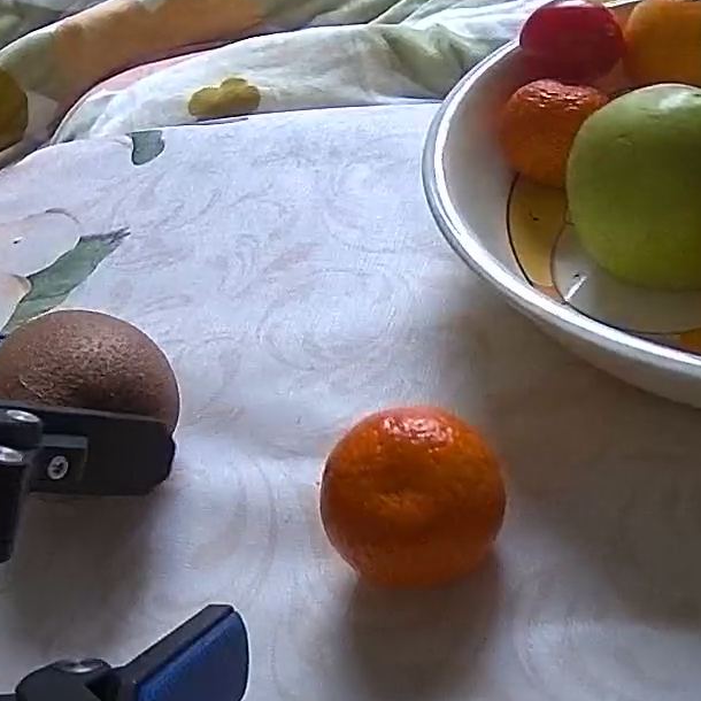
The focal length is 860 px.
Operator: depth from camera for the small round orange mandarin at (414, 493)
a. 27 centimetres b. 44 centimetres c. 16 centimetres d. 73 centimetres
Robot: c
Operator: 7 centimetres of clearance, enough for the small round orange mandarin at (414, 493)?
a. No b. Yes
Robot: b
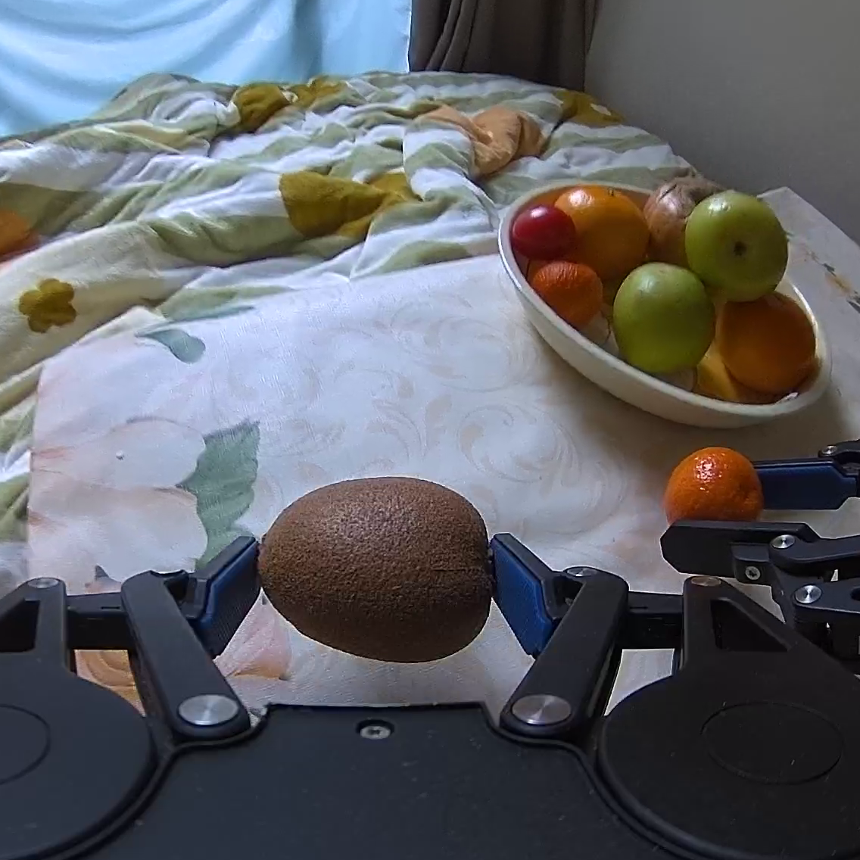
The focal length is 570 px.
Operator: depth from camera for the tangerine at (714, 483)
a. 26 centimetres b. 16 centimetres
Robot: b
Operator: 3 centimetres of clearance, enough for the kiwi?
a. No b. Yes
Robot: a
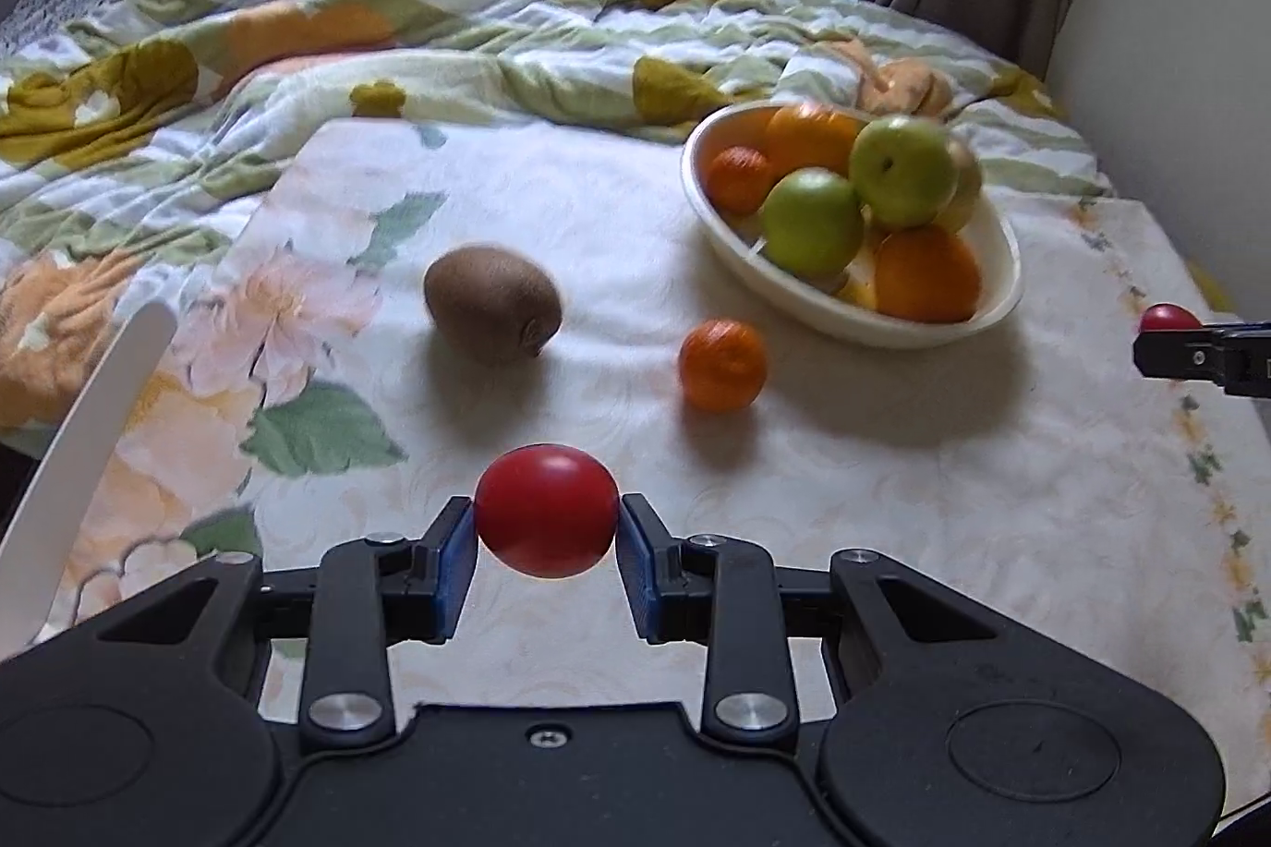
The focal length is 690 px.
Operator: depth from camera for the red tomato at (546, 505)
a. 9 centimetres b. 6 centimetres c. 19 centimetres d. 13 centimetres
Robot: d
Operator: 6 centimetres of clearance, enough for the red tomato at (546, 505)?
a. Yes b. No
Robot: a
